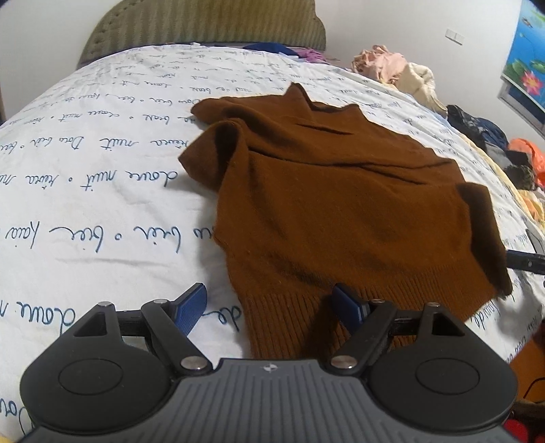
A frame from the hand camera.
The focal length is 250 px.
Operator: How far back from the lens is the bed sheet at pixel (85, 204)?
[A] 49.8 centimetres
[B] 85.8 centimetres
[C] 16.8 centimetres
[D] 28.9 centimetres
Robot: C
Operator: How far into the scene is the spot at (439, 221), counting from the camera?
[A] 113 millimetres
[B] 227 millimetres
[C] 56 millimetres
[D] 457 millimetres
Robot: B
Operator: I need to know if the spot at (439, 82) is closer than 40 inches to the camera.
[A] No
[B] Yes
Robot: A
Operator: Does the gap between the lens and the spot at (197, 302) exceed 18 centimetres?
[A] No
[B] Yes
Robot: A
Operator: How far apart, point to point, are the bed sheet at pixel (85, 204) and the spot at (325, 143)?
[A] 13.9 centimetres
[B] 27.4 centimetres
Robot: B
